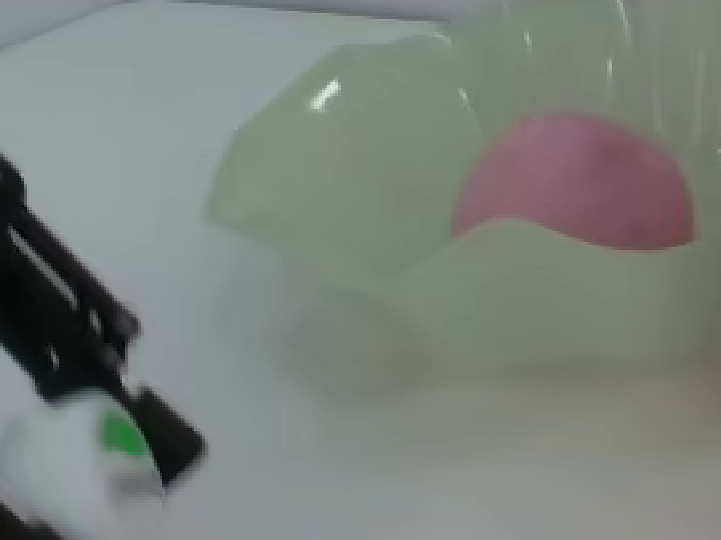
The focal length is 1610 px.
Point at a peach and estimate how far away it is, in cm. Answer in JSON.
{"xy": [573, 179], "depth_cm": 44.1}
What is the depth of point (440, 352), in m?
0.445
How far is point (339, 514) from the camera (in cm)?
39.0
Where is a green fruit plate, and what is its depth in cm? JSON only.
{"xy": [397, 190], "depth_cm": 52.1}
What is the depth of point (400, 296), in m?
0.397
